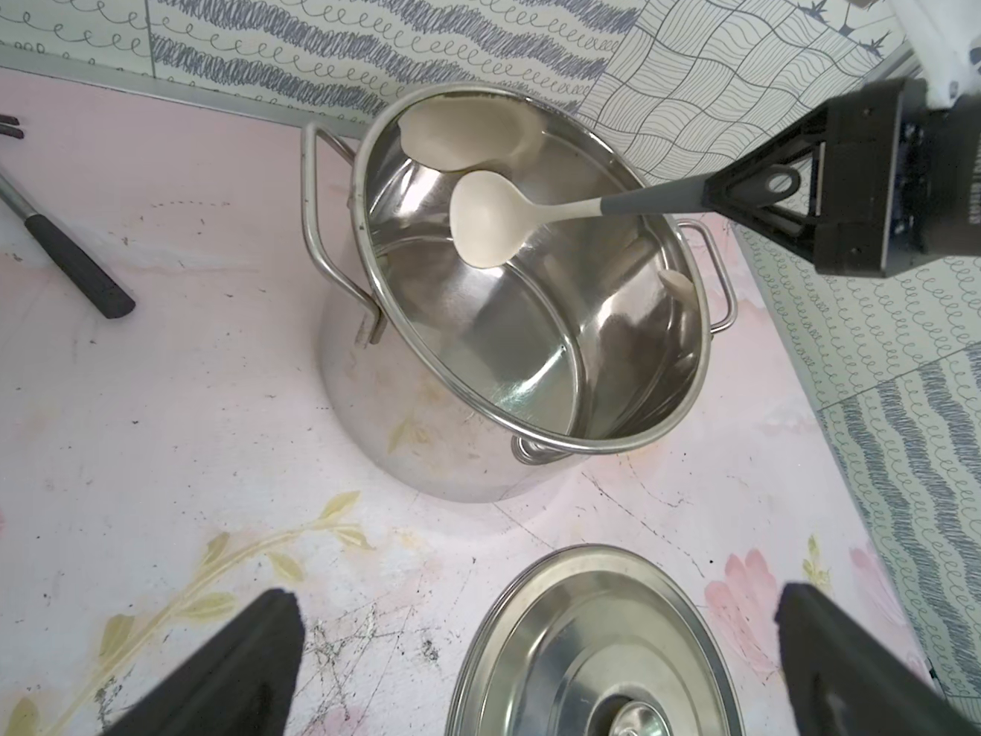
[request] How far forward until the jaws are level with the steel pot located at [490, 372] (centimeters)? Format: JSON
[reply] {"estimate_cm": 33.3}
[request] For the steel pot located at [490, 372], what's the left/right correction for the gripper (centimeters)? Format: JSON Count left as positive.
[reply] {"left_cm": 4.3}
